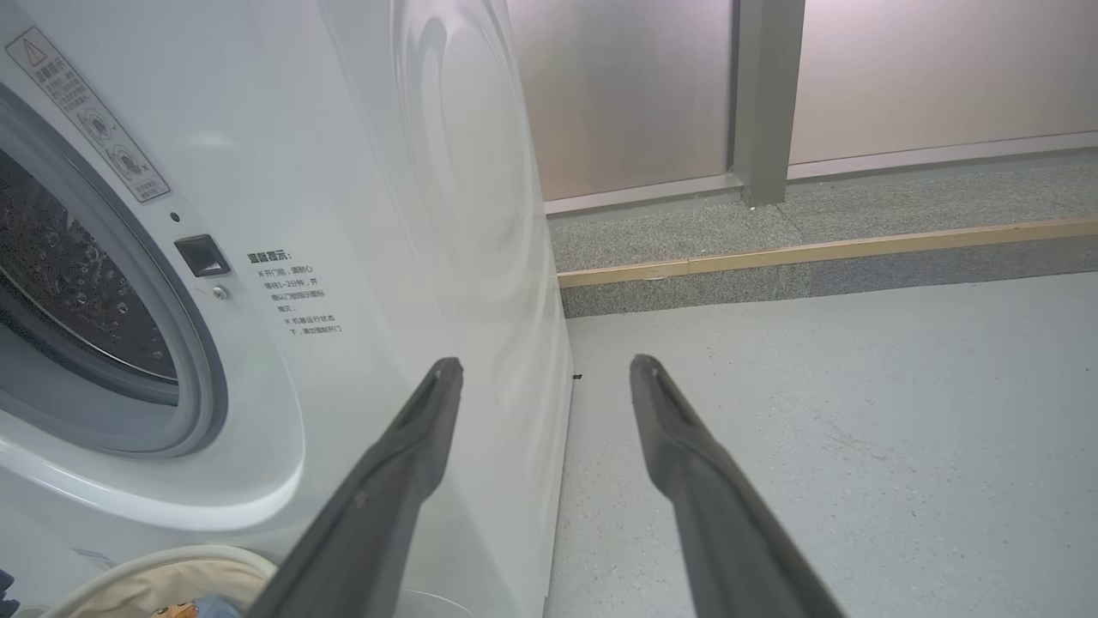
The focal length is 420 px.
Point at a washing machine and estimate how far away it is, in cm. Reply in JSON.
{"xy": [276, 234], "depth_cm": 18.8}
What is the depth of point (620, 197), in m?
1.101
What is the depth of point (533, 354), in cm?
49.3
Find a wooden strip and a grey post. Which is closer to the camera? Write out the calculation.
Wooden strip: at (889, 245), depth ~ 80.2 cm
Grey post: at (764, 97), depth ~ 89.3 cm
Compare the depths: 80.2 < 89.3
Answer: wooden strip
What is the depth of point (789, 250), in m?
0.837
